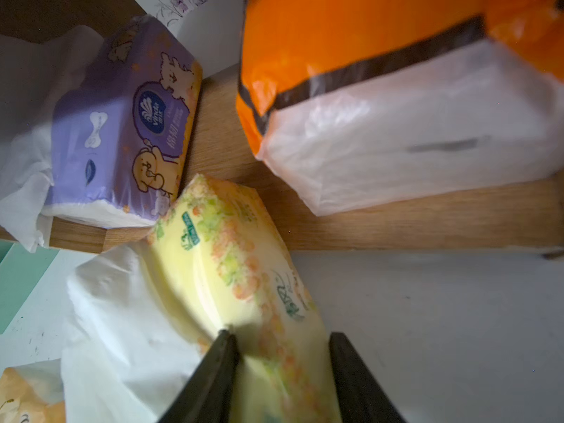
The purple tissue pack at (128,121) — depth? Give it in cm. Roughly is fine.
14 cm
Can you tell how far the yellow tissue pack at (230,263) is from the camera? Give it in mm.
87 mm
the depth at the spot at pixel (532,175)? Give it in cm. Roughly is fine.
8 cm
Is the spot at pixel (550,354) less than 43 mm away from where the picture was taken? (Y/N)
N
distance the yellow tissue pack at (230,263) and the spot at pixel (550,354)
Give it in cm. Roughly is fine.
12 cm
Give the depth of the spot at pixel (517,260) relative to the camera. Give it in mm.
100 mm
